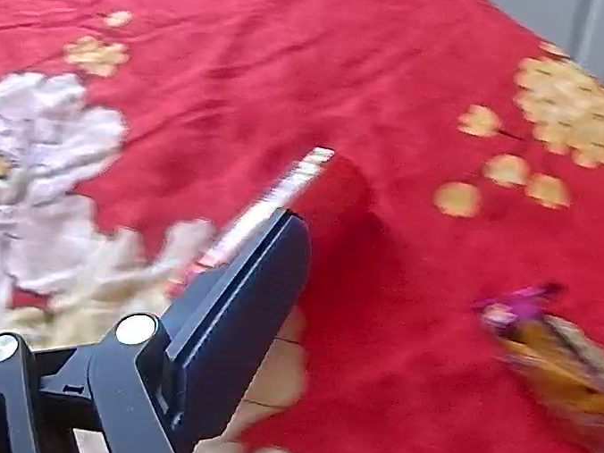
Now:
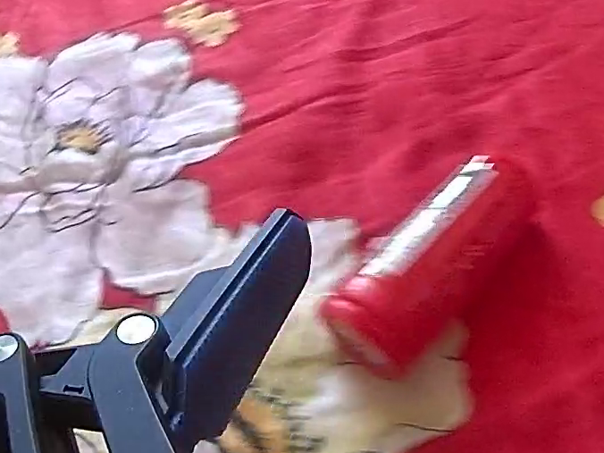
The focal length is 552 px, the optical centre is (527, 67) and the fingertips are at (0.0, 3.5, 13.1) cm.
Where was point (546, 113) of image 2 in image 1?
[395, 112]
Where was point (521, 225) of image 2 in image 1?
[352, 217]
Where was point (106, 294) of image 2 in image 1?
[14, 296]
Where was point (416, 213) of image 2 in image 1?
[249, 208]
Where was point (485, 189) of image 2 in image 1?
[315, 185]
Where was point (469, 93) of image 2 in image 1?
[324, 98]
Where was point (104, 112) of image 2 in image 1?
[13, 142]
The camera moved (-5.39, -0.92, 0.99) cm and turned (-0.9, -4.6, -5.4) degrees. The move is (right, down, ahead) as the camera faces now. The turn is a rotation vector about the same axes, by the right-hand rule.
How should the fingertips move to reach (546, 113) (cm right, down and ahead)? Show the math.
Same point in image 1: (395, 112)
Lens distortion: small
Corrected for the turn = (395, 112) rotated by (0.9, 4.6, 5.4) degrees = (438, 92)
Parallax in x = 438 - 546 = -108 px
Pixels from centre = 438 - 527 = -89 px
Depth = (focal length * move right - pixels from centre * move ahead) / parallax = (552 * (-5.39) - (-89) * 0.99) / (-108) = (-2975.28 - (-88.11)) / (-108) = -2887.17 / (-108) = 26.7 cm
Right of the camera = (x - centre x) * depth / focal length = (546 - 527) * 26.7 / 552 = 0.9 cm
Down from the camera = (y - centre y) * depth / focal length = (113 - 67) * 26.7 / 552 = 2.2 cm
From the fingertips = (right, down, depth) - fingertips = (0.9, 2.2, 26.7) - (0.0, 3.5, 13.1) = (0.9, -1.3, 13.6) cm
Would the fingertips close on that exact spot? no
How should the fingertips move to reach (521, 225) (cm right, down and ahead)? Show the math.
Same point in image 1: (352, 217)
Lens distortion: too large to triangulate
Depth by eye: about 19.4 cm
Right of the camera = (x - centre x) * depth / focal length = (521 - 527) * 19.4 / 552 = -0.2 cm
Down from the camera = (y - centre y) * depth / focal length = (225 - 67) * 19.4 / 552 = 5.6 cm
From the fingertips = (right, down, depth) - fingertips = (-0.2, 5.6, 19.4) - (0.0, 3.5, 13.1) = (-0.2, 2.1, 6.3) cm
Would the fingertips close on that exact spot? no
